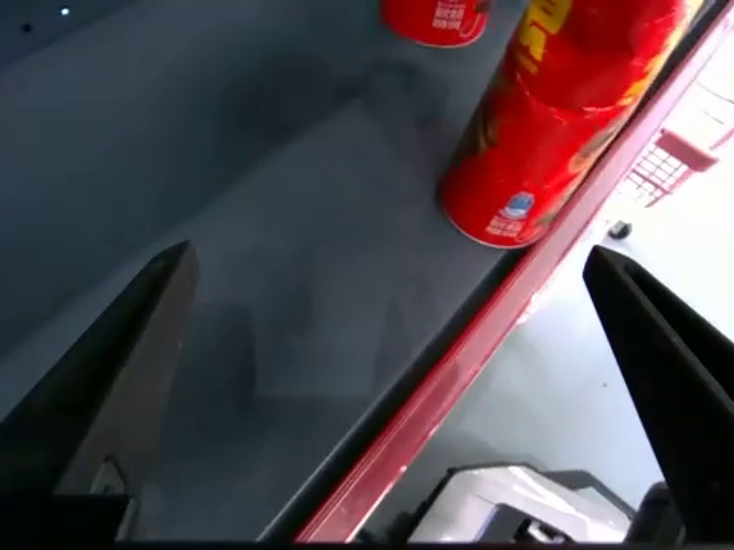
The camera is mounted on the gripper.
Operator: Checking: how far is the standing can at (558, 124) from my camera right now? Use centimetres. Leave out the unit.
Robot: 20.7
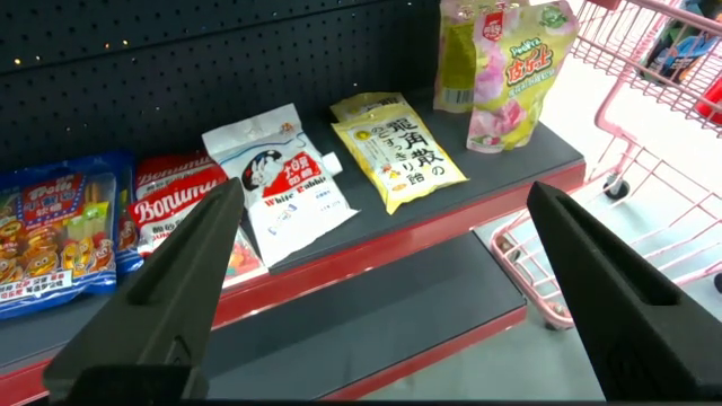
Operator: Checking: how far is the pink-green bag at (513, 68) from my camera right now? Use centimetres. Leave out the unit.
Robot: 50.4
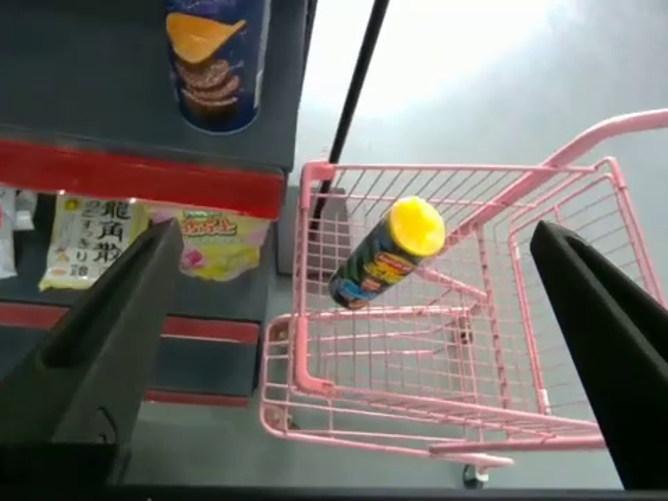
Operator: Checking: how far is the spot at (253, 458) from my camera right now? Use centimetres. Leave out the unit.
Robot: 110.5
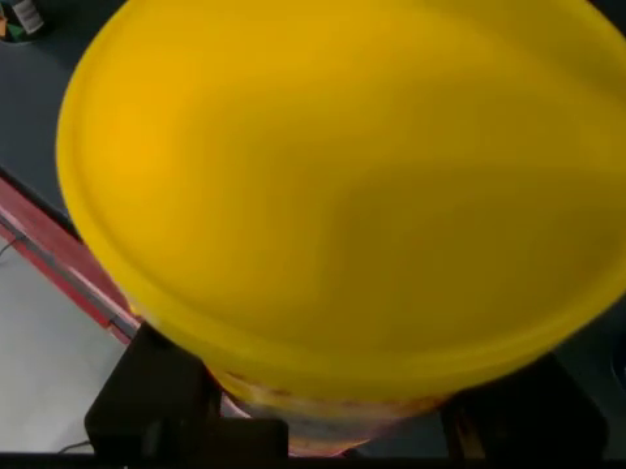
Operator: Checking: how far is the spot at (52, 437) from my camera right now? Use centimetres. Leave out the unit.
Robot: 111.1
